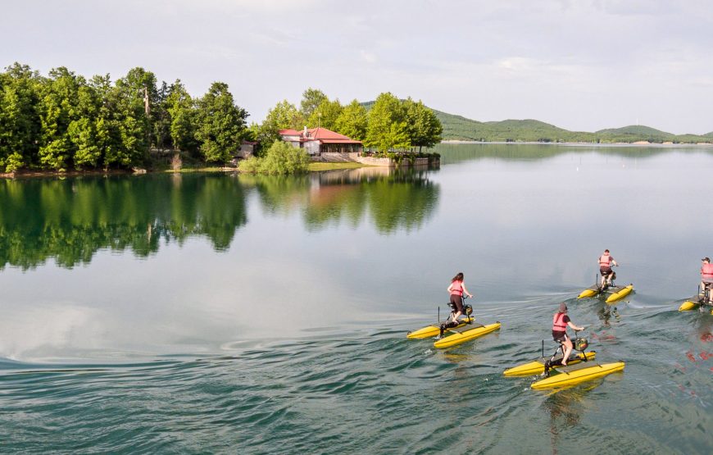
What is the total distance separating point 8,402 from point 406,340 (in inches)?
487

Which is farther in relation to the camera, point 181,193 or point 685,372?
point 181,193

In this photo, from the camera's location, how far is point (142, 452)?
1312 centimetres

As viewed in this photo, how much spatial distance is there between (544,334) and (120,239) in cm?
3282

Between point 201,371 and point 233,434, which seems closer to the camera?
point 233,434

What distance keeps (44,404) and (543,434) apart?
13193 millimetres

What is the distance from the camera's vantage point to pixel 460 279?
21297mm

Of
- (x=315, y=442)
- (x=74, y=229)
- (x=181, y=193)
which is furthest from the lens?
(x=181, y=193)

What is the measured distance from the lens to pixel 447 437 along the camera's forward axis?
46.0 feet

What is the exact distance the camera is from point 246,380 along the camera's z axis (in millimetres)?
16938

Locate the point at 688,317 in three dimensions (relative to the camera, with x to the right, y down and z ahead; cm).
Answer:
(1378, 374, 2334)

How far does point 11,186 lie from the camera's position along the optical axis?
240ft

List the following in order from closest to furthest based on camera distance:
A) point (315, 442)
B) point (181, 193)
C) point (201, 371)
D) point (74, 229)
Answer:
point (315, 442)
point (201, 371)
point (74, 229)
point (181, 193)

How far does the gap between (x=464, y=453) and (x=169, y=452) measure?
6.93 metres

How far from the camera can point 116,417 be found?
1450cm

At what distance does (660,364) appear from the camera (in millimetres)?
18469

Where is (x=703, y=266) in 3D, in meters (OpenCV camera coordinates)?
(15.23, 1.73, 24.70)

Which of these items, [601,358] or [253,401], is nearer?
[253,401]

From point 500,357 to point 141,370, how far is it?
11.9 m

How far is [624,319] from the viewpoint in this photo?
2352cm

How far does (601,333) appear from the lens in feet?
71.7

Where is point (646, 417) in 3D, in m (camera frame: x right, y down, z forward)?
(7.77, 5.10, 15.10)

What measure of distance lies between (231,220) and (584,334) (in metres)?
37.0
